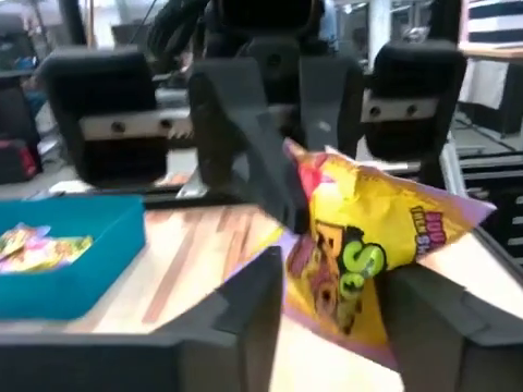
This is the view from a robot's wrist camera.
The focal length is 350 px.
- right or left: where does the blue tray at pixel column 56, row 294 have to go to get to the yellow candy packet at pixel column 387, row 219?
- right
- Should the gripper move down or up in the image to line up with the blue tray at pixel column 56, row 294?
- down
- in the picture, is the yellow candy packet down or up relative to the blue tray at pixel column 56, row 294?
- up
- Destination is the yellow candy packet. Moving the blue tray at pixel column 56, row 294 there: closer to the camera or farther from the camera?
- closer
